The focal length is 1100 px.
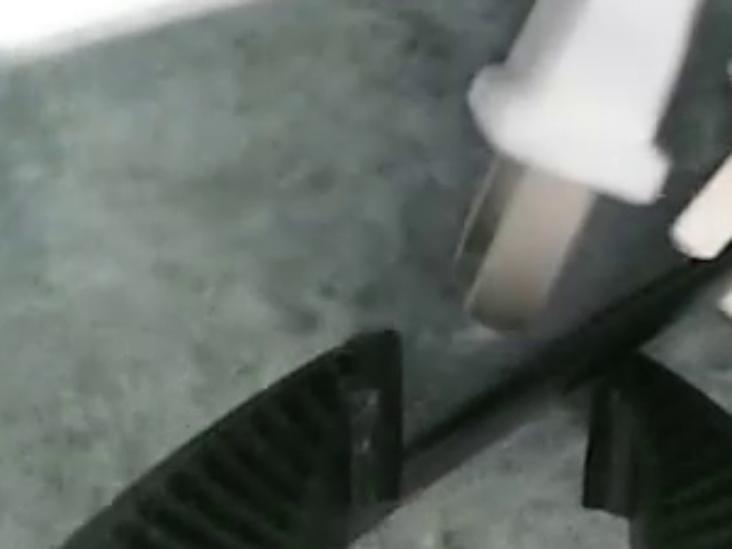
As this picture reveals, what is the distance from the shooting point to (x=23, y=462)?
0.14 meters

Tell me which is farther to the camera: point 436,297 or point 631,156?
point 436,297

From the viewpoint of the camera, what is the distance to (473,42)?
114mm

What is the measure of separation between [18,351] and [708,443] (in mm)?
80

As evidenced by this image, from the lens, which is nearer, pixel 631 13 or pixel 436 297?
pixel 631 13

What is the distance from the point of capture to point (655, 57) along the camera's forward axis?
0.10 m

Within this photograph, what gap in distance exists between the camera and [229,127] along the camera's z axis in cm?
12.0

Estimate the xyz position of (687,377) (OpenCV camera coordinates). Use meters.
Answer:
(0.037, 0.012, 0.126)

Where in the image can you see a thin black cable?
(538, 372)

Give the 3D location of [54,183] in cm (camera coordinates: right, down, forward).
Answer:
(-3.5, -1.0, 12.6)

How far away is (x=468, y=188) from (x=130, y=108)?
0.124 feet

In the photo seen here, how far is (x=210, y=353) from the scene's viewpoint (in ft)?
0.44

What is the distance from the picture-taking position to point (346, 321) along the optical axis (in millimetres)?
131

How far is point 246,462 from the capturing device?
0.354ft

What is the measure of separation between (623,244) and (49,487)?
0.08m

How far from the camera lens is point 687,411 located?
11.3 centimetres

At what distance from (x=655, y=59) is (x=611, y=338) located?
39mm
